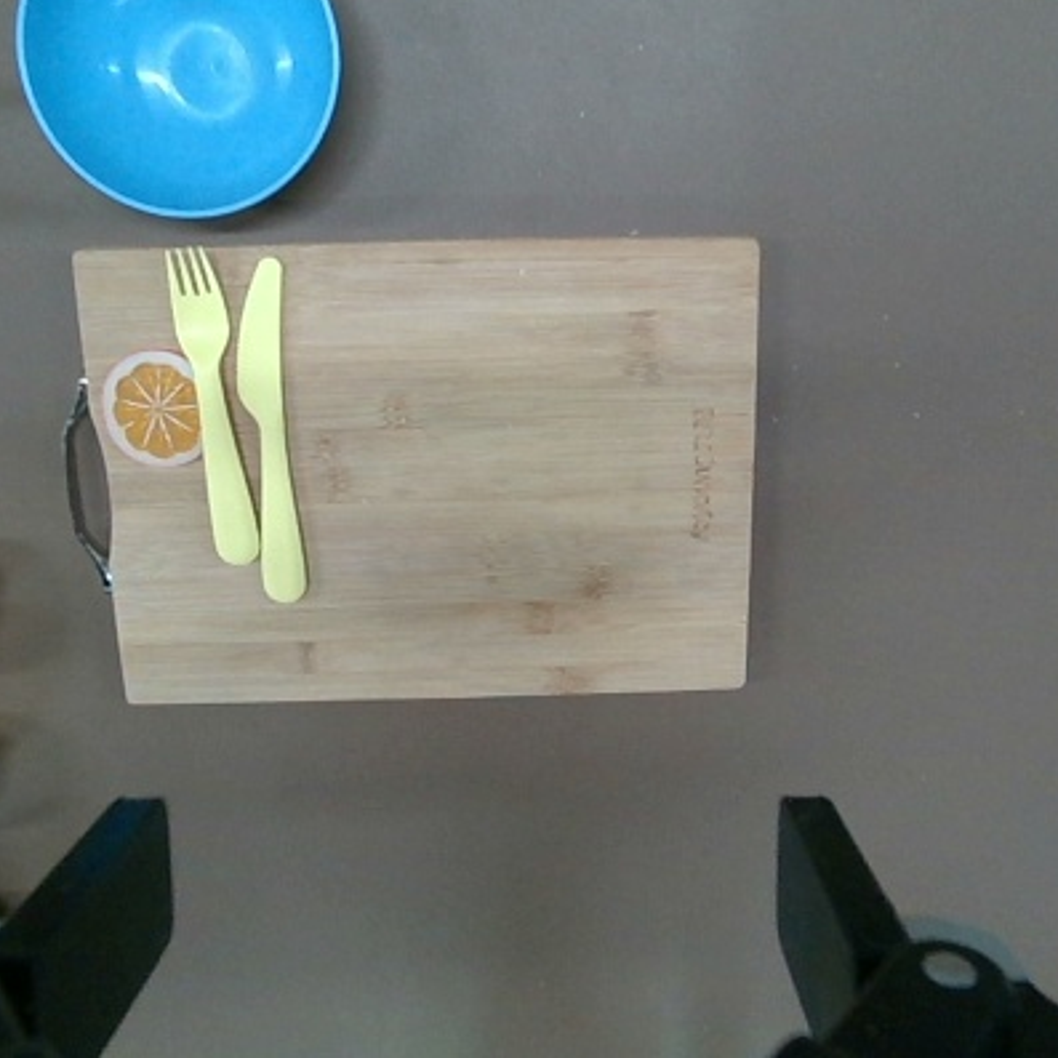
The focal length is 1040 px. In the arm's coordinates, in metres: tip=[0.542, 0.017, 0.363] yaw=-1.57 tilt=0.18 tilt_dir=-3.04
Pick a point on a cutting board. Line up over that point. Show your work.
Cutting board: pixel (523, 411)
Where the gripper would land: (505, 368)
Error right in the picture ≈ 0.009 m
Error up in the picture ≈ -0.022 m
Picture right, in the arm's axes = (cos(yaw), sin(yaw)) = (cos(-1.57), sin(-1.57)) = (0.001, -1.000)
Picture up, in the arm's axes = (-sin(yaw), cos(yaw)) = (1.000, 0.001)
Move = error right × picture right + error up × picture up = 0.009 × (0.001, -1.000) + (-0.022) × (1.000, 0.001) = (-0.022, -0.009) m
New position = tip + move = (0.542, 0.017) + (-0.022, -0.009) = (0.520, 0.008) m
Length of the move = √((-0.022)² + (-0.009)²) = 0.024 m
Lined up to begin with (within 0.02 m)? 0.024 ≥ 0.02, so no
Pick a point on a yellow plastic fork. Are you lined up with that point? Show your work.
Yellow plastic fork: pixel (198, 299)
Where the gripper would land: (505, 368)
Error right in the picture ≈ -0.144 m
Error up in the picture ≈ 0.038 m
Picture right, in the arm's axes = (cos(yaw), sin(yaw)) = (cos(-1.57), sin(-1.57)) = (0.001, -1.000)
Picture up, in the arm's axes = (-sin(yaw), cos(yaw)) = (1.000, 0.001)
Move = error right × picture right + error up × picture up = -0.144 × (0.001, -1.000) + 0.038 × (1.000, 0.001) = (0.038, 0.144) m
New position = tip + move = (0.542, 0.017) + (0.038, 0.144) = (0.580, 0.161) m
Length of the move = √(0.038² + 0.144²) = 0.149 m
Lined up (within 0.02 m)? 0.149 ≥ 0.02, so no
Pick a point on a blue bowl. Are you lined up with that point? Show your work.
Blue bowl: pixel (179, 59)
Where the gripper would land: (505, 368)
Error right in the picture ≈ -0.143 m
Error up in the picture ≈ 0.147 m
Picture right, in the arm's axes = (cos(yaw), sin(yaw)) = (cos(-1.57), sin(-1.57)) = (0.001, -1.000)
Picture up, in the arm's axes = (-sin(yaw), cos(yaw)) = (1.000, 0.001)
Move = error right × picture right + error up × picture up = -0.143 × (0.001, -1.000) + 0.147 × (1.000, 0.001) = (0.147, 0.143) m
New position = tip + move = (0.542, 0.017) + (0.147, 0.143) = (0.689, 0.160) m
Length of the move = √(0.147² + 0.143²) = 0.205 m
Lined up (within 0.02 m)? 0.205 ≥ 0.02, so no
